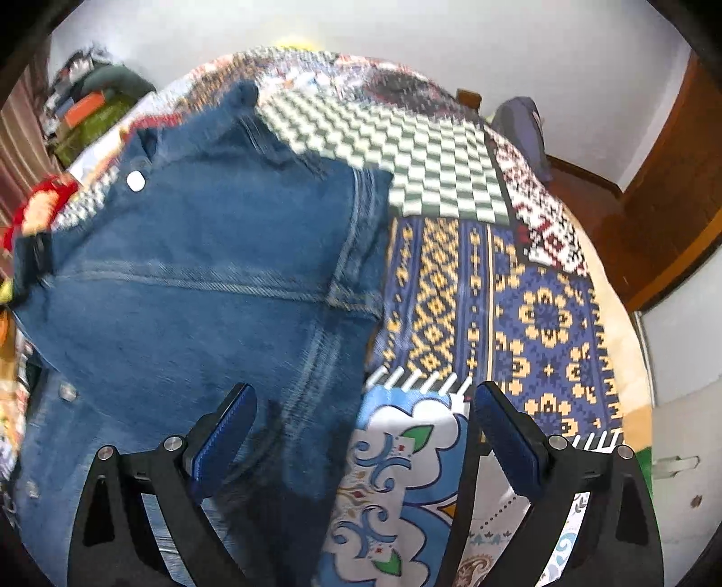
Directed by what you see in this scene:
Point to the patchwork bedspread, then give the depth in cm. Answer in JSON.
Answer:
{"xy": [519, 316], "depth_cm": 16.0}

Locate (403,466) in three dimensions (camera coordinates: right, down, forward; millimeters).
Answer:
(20, 85, 128)

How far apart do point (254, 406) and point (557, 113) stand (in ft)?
5.769

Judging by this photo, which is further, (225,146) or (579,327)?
(225,146)

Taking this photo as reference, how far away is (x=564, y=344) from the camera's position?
148mm

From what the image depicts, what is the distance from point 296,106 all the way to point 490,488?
0.390 metres

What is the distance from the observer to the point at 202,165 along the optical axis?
0.609 ft

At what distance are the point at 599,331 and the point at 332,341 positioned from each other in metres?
0.188

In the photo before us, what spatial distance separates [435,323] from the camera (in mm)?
165

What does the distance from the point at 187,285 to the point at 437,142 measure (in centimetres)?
27.8

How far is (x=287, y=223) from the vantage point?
6.78 inches

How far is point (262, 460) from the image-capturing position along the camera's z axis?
4.43 inches

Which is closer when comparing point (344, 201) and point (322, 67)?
point (344, 201)

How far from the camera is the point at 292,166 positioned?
19.3cm

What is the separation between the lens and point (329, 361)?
13.9cm

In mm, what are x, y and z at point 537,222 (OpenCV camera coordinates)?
(148, -71, 197)

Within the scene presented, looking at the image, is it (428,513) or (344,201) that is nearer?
(428,513)

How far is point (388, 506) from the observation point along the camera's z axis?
0.385 ft
